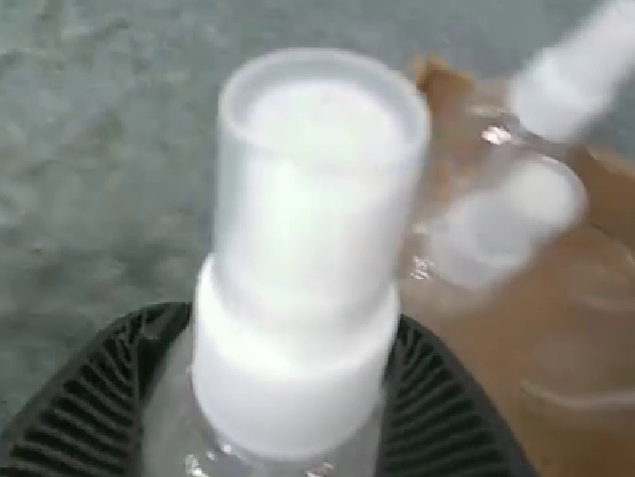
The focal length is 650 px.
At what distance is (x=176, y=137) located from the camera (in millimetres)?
324

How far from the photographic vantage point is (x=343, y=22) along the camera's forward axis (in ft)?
1.242

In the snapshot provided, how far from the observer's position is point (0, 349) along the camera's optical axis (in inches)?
11.22

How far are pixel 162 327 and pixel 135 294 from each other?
188 mm

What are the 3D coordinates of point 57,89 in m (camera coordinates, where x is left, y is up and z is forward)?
(0.128, 0.073, 0.317)

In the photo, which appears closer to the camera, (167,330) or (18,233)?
(167,330)

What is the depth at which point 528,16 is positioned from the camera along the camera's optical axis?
1.340ft

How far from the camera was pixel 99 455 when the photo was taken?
0.091 metres

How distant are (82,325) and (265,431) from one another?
8.11 inches

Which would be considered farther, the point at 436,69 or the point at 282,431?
the point at 436,69

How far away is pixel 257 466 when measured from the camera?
11.2 cm

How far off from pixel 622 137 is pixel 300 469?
338 mm

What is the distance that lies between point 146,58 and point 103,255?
10.5 cm

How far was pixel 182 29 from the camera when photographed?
1.134ft

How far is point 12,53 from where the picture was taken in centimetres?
31.9

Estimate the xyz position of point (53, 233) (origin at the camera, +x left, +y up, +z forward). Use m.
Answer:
(0.122, 0.002, 0.301)

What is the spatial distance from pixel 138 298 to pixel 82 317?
0.026m

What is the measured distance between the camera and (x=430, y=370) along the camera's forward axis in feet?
0.371

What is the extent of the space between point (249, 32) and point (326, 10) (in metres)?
0.051

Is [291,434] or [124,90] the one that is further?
[124,90]

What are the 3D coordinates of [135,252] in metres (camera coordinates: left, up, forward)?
(0.085, -0.006, 0.305)
